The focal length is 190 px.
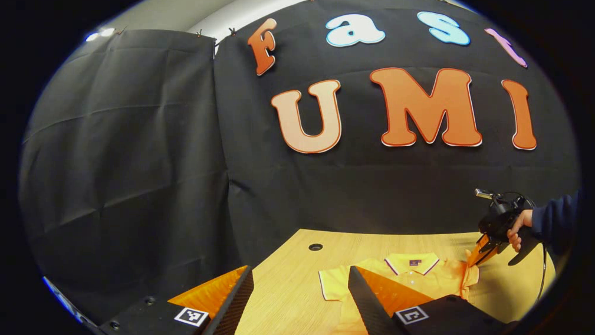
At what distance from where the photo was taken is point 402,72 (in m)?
0.516

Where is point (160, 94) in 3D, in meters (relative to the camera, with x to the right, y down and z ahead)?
(-0.649, -0.430, 0.669)

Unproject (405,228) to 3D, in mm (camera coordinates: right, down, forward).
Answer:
(440, 267, 637)

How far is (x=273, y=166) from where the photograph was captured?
2.811ft

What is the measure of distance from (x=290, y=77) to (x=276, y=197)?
62.5 cm

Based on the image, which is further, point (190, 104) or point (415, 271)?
point (190, 104)

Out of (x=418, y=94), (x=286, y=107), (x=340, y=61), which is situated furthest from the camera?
(x=286, y=107)

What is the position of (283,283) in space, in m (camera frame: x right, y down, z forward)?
(-0.041, 0.390, 0.465)

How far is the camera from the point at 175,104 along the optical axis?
0.742 metres

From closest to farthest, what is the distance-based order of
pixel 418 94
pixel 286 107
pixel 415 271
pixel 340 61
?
pixel 415 271 < pixel 418 94 < pixel 340 61 < pixel 286 107

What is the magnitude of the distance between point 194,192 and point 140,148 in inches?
13.72

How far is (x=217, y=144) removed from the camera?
0.925 metres

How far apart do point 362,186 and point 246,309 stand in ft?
2.046

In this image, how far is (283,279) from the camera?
483mm

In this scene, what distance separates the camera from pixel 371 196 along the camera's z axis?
27.13 inches

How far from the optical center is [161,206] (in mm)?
634

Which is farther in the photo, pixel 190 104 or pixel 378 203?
pixel 190 104

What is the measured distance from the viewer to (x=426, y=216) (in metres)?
0.593

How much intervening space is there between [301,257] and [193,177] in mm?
625

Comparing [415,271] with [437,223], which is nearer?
[415,271]

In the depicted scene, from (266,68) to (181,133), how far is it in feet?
1.731

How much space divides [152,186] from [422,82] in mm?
1124

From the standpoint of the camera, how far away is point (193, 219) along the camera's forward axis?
0.744 metres
